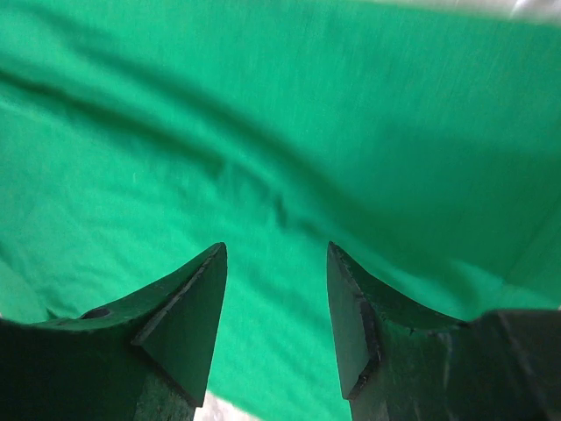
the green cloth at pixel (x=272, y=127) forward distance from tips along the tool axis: 1.9in.
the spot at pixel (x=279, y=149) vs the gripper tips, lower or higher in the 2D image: Higher.
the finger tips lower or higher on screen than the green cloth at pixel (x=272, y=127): Lower.
